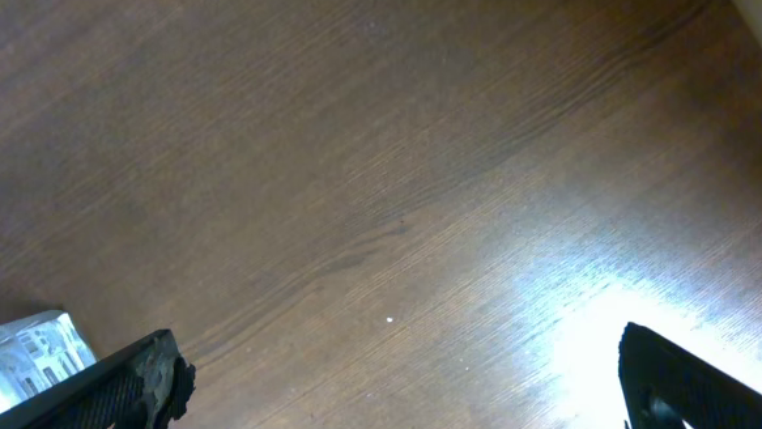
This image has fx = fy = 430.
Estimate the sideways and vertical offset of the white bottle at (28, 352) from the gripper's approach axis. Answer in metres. Shift 0.278 metres left and 0.174 metres down.
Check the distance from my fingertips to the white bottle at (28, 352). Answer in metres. Distance is 0.371 metres.
